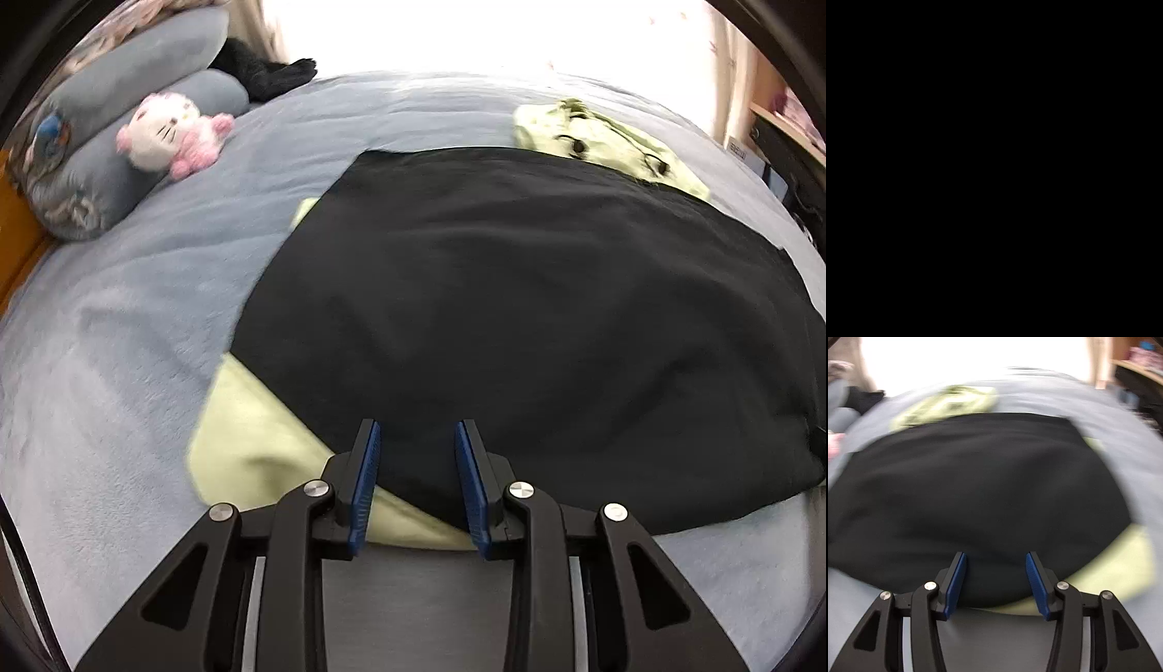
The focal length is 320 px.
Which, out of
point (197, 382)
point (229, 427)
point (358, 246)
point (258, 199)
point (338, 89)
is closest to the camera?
point (229, 427)

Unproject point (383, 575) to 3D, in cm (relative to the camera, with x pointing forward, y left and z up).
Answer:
(9.1, 1.0, -7.9)

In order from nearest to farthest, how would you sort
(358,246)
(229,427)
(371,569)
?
1. (371,569)
2. (229,427)
3. (358,246)

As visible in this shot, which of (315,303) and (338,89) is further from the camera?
(338,89)

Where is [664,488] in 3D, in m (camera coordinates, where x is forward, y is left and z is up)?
(0.087, -0.100, -0.054)

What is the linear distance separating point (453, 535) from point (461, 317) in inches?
3.51

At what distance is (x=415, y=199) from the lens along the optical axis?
0.651 ft

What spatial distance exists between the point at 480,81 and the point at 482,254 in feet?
2.179

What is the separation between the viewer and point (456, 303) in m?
0.143

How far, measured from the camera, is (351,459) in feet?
0.288

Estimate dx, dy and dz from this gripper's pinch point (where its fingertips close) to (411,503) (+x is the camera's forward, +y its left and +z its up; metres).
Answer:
(-0.028, -0.001, -0.019)

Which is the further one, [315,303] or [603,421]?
[315,303]

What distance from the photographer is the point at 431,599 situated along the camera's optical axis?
0.085m

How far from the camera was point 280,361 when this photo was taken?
5.20 inches

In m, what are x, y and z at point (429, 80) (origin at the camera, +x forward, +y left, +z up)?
(0.541, -0.043, 0.630)

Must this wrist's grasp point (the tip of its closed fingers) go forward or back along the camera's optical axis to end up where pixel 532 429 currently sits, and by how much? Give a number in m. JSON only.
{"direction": "back", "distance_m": 0.021}

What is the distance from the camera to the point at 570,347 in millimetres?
123

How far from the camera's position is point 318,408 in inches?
4.77

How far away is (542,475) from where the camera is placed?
9.9 cm

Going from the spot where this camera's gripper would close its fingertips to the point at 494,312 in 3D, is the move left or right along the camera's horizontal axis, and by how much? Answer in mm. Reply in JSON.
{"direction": "right", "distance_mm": 37}

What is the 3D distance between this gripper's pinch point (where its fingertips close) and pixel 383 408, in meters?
0.019

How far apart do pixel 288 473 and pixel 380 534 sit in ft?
0.133

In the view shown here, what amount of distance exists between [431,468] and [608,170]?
287 millimetres

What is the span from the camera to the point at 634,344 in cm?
12.1

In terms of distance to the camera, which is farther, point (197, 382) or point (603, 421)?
point (197, 382)

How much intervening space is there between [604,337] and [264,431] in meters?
0.150

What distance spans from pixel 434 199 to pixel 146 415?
22.3cm
